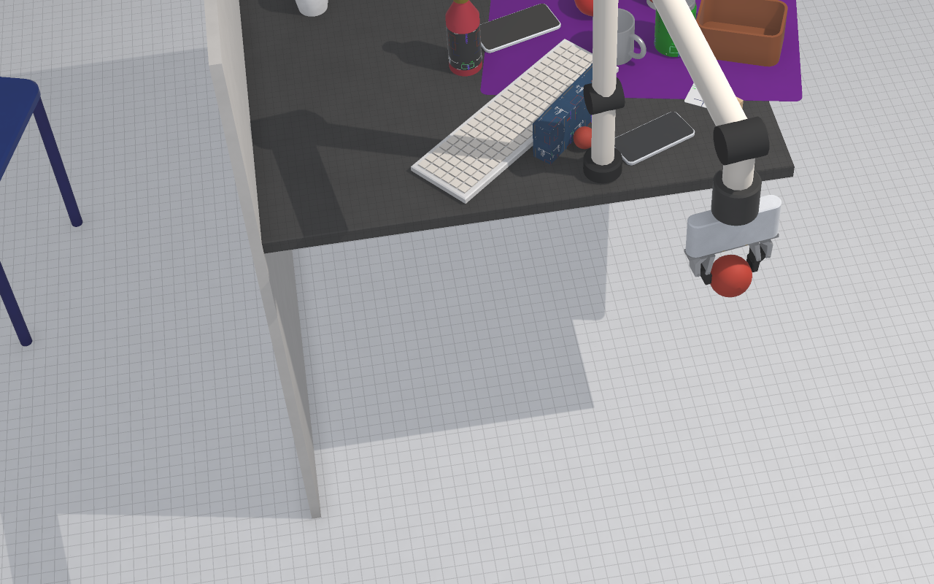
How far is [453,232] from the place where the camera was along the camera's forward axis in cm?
401.5

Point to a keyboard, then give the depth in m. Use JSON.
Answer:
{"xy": [501, 125], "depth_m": 2.981}

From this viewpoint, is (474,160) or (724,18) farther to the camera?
(724,18)

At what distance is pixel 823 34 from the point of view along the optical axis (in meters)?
4.407

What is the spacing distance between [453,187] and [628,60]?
1.519ft

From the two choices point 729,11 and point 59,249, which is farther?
point 59,249

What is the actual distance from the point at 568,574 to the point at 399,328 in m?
0.761

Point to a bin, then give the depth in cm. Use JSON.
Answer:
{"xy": [744, 30], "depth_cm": 313.5}

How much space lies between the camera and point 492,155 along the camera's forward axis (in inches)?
115.50

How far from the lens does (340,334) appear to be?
3827 mm

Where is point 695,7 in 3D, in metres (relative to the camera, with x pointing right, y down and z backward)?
(0.421, -0.525, -3.037)

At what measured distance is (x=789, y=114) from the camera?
13.838 feet

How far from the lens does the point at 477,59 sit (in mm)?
3079

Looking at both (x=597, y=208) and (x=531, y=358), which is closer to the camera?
(x=531, y=358)

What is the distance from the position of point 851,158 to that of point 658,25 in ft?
4.007

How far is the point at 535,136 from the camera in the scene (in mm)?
2909

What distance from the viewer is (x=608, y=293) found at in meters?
3.865

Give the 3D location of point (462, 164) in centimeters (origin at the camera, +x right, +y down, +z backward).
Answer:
(-0.7, -22.6, -292.3)

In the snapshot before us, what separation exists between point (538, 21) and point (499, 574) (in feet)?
3.708
